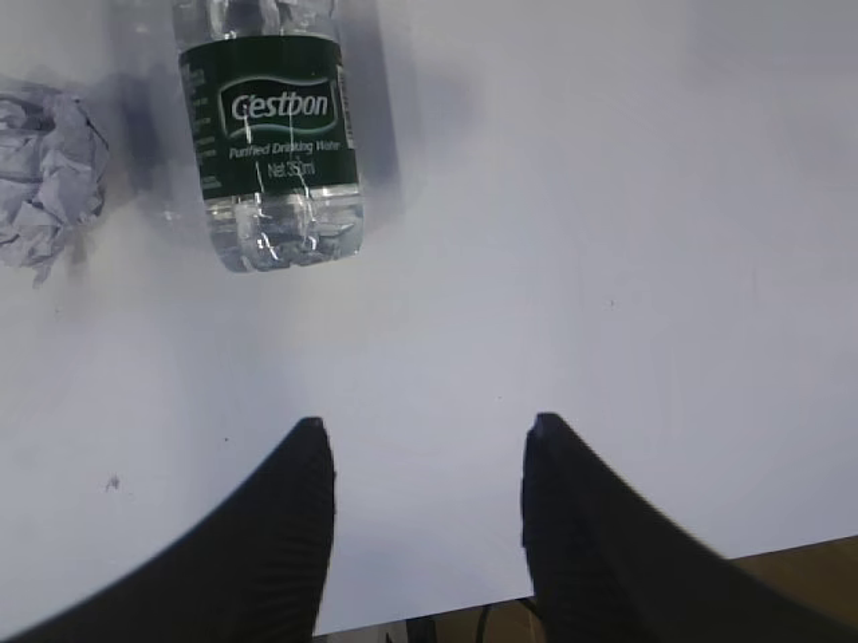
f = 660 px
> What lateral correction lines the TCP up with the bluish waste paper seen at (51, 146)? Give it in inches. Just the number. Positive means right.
-5.2
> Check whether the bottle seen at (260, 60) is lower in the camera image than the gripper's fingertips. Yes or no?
no
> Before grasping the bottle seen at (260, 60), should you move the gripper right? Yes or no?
no
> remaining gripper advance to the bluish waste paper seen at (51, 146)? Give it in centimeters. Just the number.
14.7
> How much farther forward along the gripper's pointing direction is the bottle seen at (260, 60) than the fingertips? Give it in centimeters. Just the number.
14.7
